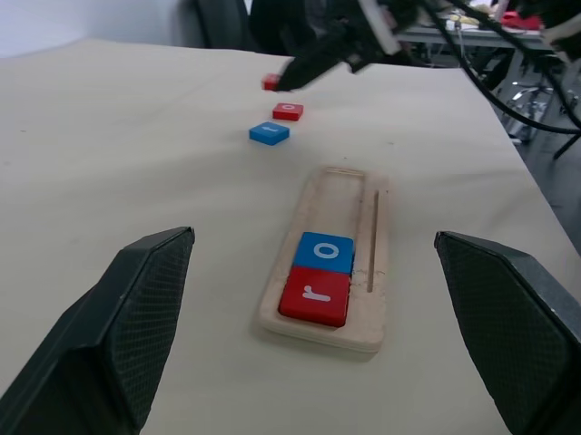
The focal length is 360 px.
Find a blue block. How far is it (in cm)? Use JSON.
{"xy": [329, 253], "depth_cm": 21.1}
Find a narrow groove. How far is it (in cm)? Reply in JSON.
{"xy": [376, 197], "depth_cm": 28.9}
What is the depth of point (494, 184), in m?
0.324
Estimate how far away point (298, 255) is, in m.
0.209
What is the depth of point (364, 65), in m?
0.296
